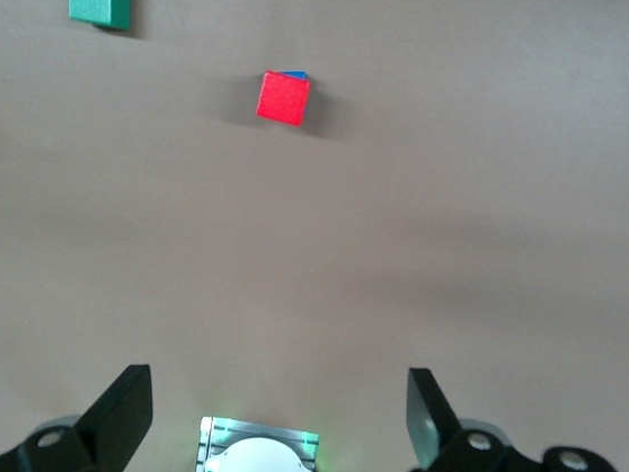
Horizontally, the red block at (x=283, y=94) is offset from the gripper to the left.
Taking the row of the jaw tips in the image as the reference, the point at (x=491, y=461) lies below it.
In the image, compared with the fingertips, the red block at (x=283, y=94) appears higher.
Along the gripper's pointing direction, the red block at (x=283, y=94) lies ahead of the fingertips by 13 in.
